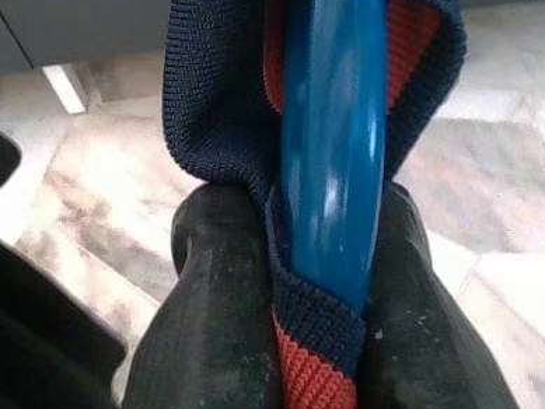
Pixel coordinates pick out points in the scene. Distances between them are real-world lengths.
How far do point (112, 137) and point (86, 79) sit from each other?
133mm

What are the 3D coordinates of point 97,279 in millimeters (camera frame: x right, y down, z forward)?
(-279, 119, 887)

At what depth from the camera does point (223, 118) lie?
86 millimetres

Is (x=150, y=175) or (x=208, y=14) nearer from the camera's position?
(x=208, y=14)

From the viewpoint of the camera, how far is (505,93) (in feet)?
3.27

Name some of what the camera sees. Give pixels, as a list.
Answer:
- blue hanger [338, 112]

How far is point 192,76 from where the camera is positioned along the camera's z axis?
0.08 metres

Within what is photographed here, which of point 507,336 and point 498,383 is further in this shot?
point 507,336

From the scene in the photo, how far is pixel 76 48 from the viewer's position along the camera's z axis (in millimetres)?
827

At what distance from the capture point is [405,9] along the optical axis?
0.06 metres

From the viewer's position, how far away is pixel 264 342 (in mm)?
59

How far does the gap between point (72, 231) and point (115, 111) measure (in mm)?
261

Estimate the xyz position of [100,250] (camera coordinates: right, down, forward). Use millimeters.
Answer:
(-282, 75, 912)

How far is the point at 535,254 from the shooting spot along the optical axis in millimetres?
844

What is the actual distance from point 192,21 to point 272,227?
3.2 centimetres

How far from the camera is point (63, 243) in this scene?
924 millimetres

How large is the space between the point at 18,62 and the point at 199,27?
87.4 cm

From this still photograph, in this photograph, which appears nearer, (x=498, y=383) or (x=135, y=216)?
(x=498, y=383)
